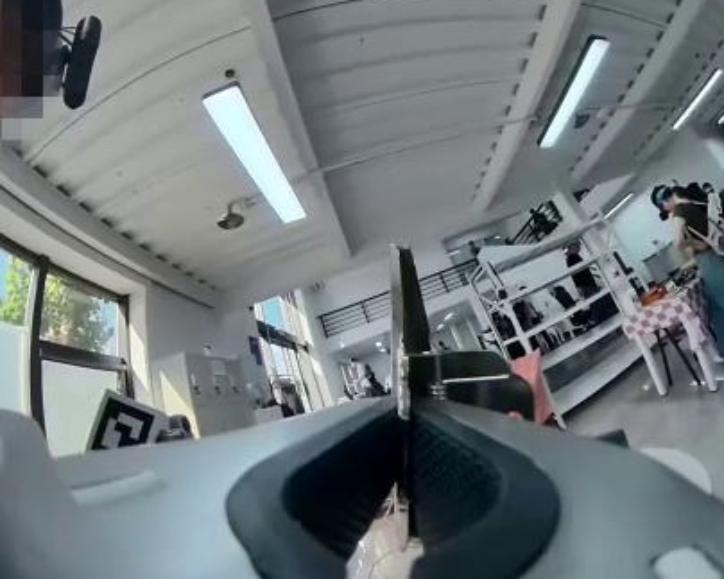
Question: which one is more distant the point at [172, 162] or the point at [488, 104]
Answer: The point at [488, 104].

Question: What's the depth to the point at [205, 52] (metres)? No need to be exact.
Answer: Roughly 1.0 meters.

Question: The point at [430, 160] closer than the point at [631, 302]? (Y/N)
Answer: N.

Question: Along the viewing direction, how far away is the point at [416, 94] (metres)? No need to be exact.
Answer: Roughly 1.6 meters.

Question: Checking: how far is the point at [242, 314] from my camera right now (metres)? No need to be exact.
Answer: Roughly 4.2 meters.

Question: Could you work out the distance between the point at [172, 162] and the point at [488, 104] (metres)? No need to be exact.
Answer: Roughly 2.5 meters.

